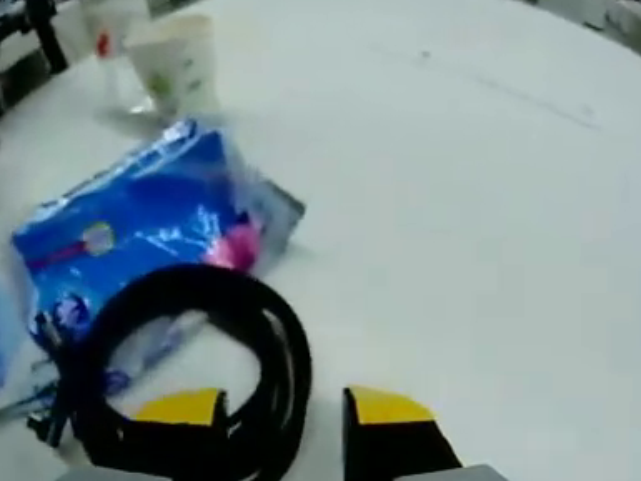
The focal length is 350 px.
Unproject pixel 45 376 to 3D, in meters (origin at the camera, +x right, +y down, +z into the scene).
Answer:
(-0.129, 0.068, 0.122)

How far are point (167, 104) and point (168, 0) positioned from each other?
459.1cm

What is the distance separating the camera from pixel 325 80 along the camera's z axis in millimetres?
297

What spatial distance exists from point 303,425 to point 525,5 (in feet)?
3.014

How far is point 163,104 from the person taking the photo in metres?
0.239

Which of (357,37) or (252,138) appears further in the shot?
(357,37)

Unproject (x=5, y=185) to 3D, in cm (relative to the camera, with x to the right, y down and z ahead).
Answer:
(-29.6, -5.2, 23.3)

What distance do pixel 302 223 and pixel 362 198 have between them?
3.9cm

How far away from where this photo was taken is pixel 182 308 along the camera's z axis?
14.9 centimetres

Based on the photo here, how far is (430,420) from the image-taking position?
0.281 feet

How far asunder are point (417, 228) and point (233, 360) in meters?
0.116

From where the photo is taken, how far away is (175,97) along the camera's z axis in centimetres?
23.4

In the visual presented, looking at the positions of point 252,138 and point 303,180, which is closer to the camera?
point 303,180

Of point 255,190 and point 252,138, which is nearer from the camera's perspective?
point 255,190

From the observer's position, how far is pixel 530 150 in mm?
231

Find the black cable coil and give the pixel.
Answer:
(207,383)

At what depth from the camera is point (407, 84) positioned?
0.292 metres

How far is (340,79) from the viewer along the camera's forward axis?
0.979 ft
